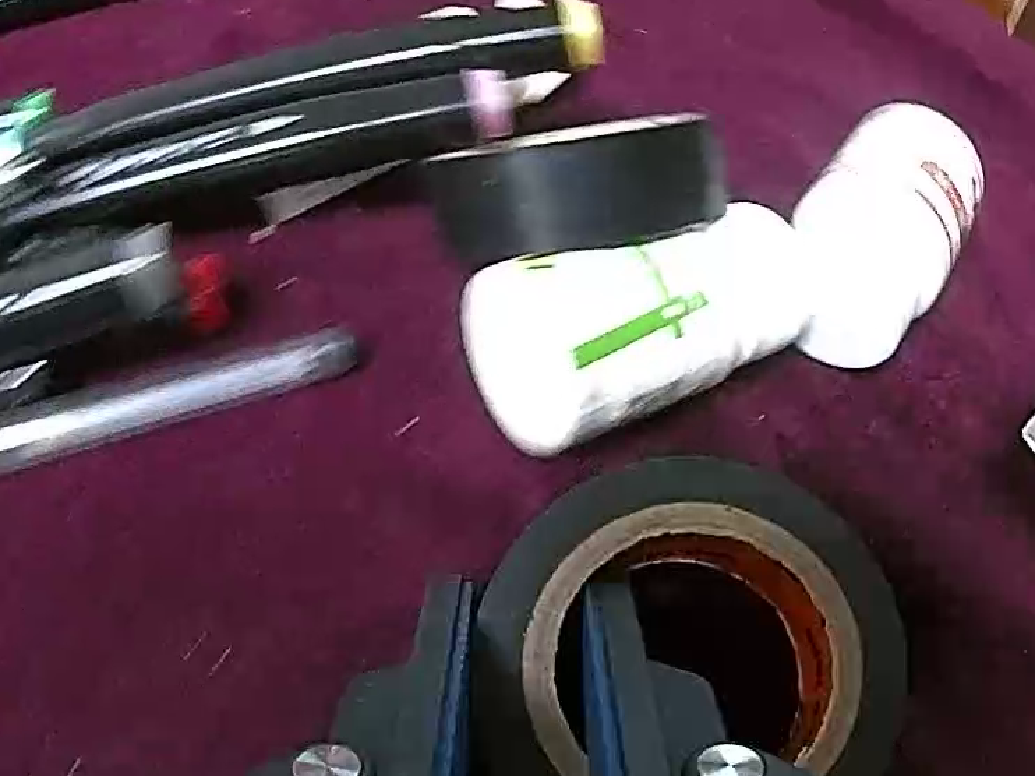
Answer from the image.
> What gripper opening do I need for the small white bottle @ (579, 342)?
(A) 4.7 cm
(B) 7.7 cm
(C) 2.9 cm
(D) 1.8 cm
C
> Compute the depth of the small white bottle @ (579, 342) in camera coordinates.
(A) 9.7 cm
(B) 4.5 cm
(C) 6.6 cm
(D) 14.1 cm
D
